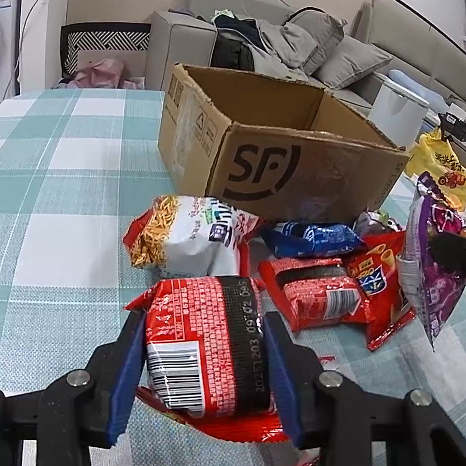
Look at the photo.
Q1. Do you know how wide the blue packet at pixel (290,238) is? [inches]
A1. 1.0

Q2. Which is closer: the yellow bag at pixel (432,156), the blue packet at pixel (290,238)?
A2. blue packet

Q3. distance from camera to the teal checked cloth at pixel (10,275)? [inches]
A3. 8.0

